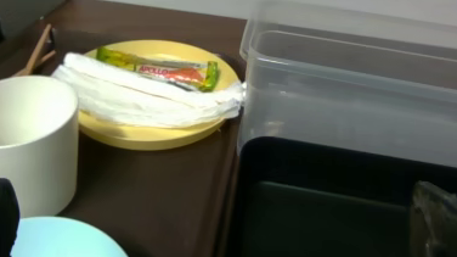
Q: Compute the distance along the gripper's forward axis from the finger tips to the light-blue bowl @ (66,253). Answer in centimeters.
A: 9.3 cm
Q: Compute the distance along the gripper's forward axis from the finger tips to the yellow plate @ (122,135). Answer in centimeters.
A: 23.1 cm
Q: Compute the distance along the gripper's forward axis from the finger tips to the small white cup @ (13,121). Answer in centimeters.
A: 17.3 cm
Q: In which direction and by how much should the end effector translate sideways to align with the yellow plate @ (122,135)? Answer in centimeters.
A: Left 7.9 cm
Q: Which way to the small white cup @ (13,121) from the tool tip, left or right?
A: Left
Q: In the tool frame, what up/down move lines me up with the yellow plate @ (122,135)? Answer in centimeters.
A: Down 13.2 cm
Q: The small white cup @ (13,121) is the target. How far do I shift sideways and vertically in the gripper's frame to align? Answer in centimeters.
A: Left 14.2 cm, then down 8.1 cm
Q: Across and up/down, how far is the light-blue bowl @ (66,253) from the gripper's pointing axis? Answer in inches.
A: Left 3.3 in, then down 4.8 in
